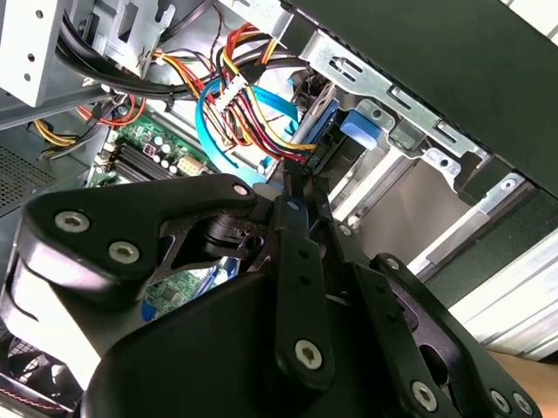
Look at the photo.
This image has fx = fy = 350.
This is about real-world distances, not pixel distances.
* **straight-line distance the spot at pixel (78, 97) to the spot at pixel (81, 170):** 129 mm
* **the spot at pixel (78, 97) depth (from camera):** 255 mm
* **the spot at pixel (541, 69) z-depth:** 114 mm
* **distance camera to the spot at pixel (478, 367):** 85 mm
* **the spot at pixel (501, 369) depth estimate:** 89 mm
